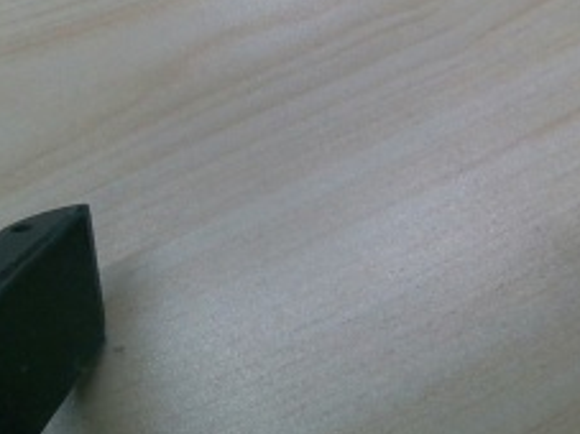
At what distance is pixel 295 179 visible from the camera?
0.134 metres

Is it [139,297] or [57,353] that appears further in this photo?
[139,297]

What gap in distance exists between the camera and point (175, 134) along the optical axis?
14.0cm

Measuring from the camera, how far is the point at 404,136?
138 millimetres

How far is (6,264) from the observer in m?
0.073

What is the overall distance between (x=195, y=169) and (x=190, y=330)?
3.9cm

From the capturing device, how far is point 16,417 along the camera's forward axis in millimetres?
73

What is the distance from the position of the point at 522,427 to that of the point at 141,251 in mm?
90

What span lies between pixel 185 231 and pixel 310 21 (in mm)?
69

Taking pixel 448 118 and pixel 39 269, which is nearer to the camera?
pixel 39 269

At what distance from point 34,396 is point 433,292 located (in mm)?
82

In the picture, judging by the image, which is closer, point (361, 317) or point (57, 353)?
point (57, 353)

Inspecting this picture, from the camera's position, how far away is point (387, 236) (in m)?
0.129

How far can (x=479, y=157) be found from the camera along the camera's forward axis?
13.5 centimetres

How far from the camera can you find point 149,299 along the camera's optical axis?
0.125 meters

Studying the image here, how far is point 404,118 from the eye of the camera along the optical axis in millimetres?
140

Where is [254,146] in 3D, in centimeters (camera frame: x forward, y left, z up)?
(13.8, 0.9, 1.8)

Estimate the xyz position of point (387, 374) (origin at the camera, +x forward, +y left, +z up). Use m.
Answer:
(0.117, -0.021, -0.033)

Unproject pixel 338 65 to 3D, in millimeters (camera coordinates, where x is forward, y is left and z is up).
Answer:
(146, -13, 41)

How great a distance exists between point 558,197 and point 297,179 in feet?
0.207
